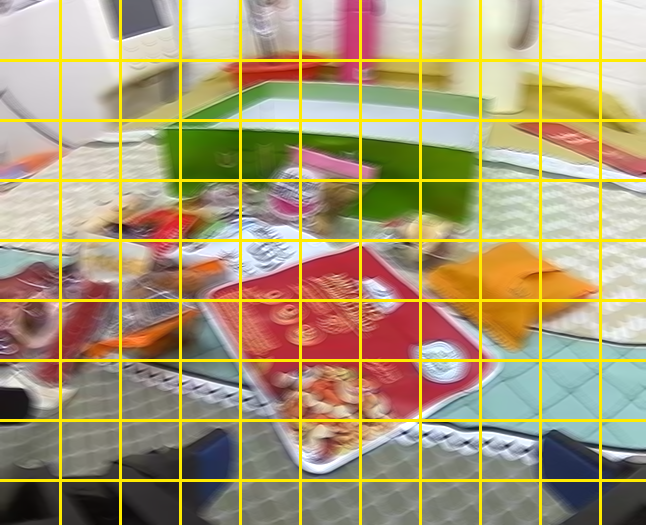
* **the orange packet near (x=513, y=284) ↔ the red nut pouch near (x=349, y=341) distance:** 4.0in
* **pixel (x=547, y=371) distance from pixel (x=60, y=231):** 16.7in
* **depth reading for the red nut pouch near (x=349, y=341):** 9.3in
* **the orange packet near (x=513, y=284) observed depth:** 10.0in
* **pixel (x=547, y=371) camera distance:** 9.0in
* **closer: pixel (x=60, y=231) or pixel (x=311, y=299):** pixel (x=311, y=299)
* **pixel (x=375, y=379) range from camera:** 8.7in
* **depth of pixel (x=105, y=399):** 9.0in
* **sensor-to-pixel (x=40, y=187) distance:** 20.5in
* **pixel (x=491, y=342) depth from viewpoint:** 9.9in
